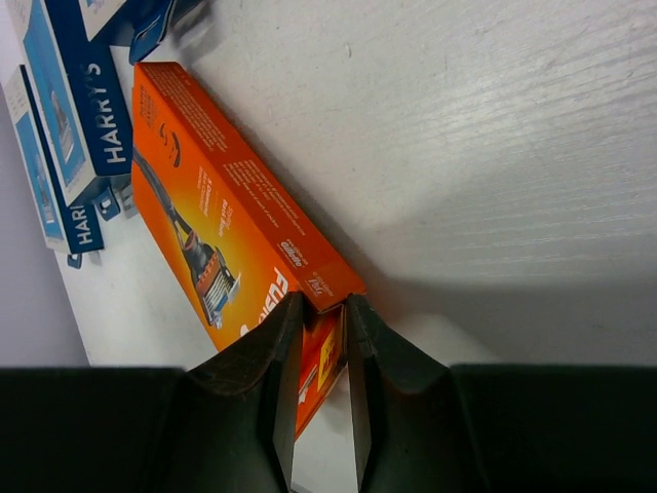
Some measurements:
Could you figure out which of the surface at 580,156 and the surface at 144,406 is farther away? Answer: surface at 580,156
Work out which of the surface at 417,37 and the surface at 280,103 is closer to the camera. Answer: surface at 417,37
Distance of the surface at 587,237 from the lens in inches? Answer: 4.2
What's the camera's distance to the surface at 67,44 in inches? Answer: 11.2
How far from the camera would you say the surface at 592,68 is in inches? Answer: 3.9
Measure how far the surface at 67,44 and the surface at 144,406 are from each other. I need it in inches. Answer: 13.4
